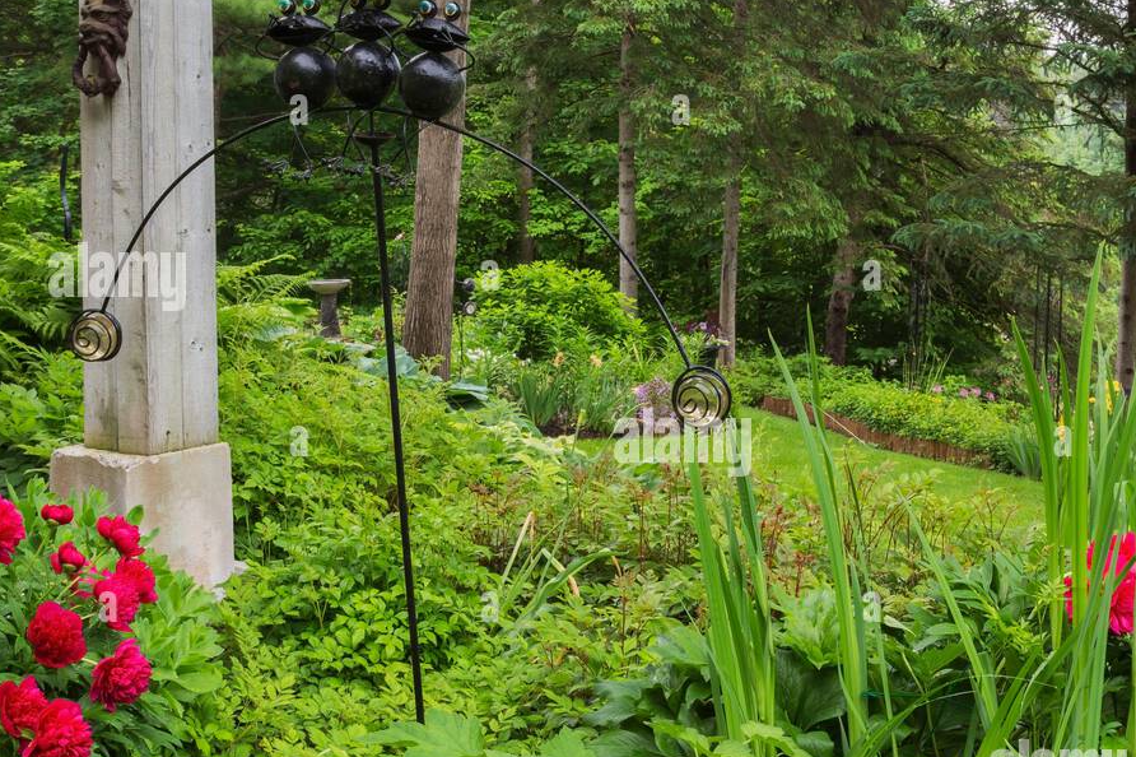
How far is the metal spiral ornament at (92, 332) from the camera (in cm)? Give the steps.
Edges: (68, 336), (123, 336)
True size ≈ 12.5 cm
Size in the image = 123 − 68 = 55 px
Focal length ≈ 1230 px
Depth = focal length × true size / size in the image = 1230 × 12.5 / 55 = 279.5 cm
